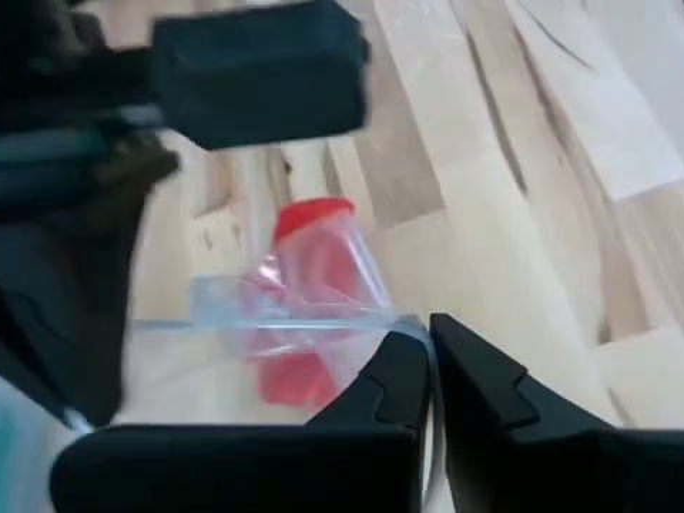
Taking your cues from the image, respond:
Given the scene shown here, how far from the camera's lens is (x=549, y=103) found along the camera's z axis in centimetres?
28.6

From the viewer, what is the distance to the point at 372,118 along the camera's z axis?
0.326 meters

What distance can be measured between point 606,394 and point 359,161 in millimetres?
204

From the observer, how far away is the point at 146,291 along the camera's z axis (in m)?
0.331

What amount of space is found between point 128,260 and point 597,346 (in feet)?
0.723

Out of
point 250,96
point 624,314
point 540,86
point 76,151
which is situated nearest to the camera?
point 250,96

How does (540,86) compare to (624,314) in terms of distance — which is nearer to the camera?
(624,314)

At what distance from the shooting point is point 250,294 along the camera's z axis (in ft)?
0.988

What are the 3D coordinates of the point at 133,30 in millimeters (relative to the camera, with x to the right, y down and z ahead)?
(-198, -215, 453)

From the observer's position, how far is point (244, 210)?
0.331 m

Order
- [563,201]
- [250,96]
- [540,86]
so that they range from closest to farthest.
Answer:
[250,96]
[563,201]
[540,86]

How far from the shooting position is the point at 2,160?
109mm

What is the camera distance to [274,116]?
3.55 inches

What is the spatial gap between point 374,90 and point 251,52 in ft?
0.875

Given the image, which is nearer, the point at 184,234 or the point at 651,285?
the point at 651,285

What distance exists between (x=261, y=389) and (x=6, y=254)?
7.14 inches

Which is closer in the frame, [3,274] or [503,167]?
[3,274]

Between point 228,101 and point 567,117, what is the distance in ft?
0.844

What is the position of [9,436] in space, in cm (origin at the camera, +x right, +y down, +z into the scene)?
(-21.3, 11.6, 30.8)

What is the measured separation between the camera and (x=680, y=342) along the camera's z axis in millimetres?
219

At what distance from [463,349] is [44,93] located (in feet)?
0.347

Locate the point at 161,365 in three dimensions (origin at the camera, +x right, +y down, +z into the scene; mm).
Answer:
(-116, 71, 305)

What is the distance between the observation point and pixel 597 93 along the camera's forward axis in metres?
0.277
